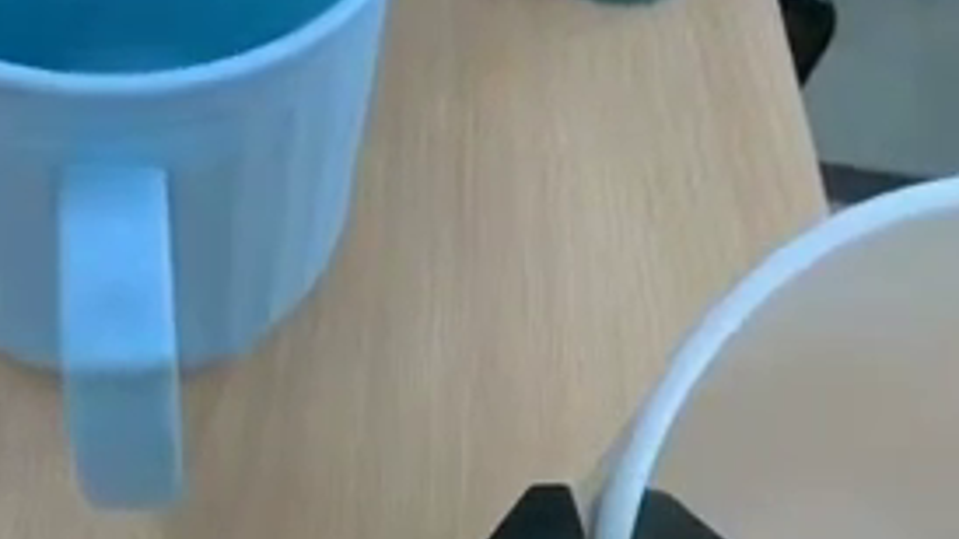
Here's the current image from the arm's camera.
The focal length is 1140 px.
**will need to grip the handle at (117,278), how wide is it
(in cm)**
1.3 cm

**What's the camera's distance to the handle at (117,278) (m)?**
0.137 m

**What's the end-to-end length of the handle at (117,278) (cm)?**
4.7 cm

